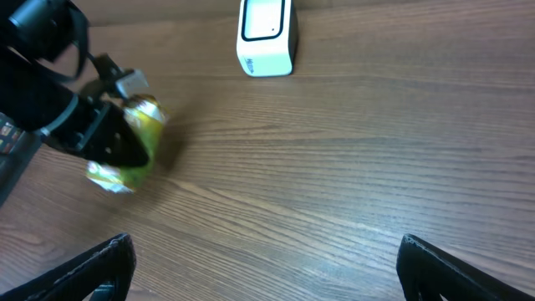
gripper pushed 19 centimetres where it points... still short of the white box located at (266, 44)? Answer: yes
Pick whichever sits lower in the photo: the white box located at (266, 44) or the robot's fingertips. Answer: the robot's fingertips
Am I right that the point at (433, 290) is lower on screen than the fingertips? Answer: yes
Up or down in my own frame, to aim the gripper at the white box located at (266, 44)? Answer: up
